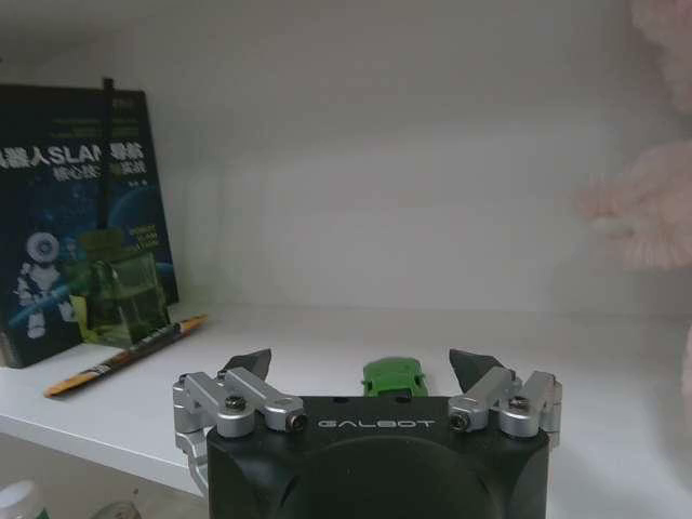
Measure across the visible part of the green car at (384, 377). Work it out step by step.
Real size ≈ 3.7 cm
Edge pixels: (362, 377), (425, 377)
Apparent size = 425 − 362 = 63 px
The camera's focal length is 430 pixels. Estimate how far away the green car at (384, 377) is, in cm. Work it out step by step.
Depth = focal length × real size ÷ apparent size = 430 × 3.7 ÷ 63 = 25.3 cm
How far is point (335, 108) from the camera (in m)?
0.39
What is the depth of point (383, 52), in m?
0.35
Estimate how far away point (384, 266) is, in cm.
40.9
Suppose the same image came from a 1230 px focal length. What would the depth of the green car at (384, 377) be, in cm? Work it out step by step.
Depth = focal length × real size ÷ apparent size = 1230 × 3.7 ÷ 63 = 72.2 cm
